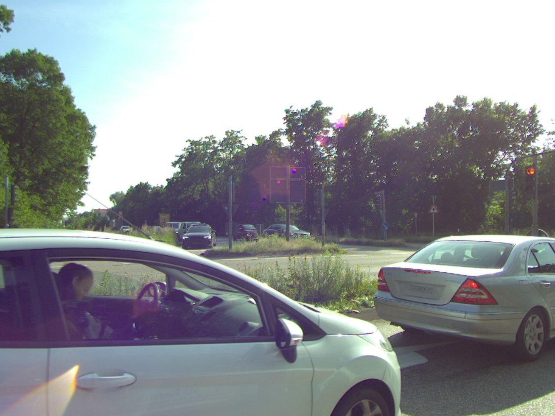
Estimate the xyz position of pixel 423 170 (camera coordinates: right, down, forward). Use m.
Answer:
(16.52, -4.11, 50.22)

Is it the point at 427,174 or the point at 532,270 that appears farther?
the point at 427,174

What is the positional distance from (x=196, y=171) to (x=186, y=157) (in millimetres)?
6725

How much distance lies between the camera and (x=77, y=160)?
51.2 metres

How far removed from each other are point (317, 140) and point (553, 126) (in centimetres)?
2742

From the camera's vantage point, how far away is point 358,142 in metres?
48.4

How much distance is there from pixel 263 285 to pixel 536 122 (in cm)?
5166

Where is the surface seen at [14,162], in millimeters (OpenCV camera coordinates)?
(-28926, -4848, 43326)

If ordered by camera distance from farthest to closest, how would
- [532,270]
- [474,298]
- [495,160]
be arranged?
[495,160], [532,270], [474,298]

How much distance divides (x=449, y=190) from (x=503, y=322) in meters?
44.7

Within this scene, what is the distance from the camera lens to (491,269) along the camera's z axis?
497cm

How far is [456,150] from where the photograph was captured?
4394 centimetres

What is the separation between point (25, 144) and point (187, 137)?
27425mm

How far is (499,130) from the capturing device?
4801cm

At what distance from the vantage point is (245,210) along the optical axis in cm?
6472

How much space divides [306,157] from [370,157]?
7.41 meters

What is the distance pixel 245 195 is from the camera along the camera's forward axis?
6558 centimetres

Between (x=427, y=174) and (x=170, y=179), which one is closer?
(x=427, y=174)

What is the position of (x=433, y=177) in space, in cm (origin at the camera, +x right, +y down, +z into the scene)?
(1689, -319, 4829)

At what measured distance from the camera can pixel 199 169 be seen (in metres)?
66.6

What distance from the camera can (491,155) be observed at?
46.7m

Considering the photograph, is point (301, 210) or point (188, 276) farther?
point (301, 210)

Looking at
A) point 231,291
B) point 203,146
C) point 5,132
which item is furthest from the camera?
point 203,146
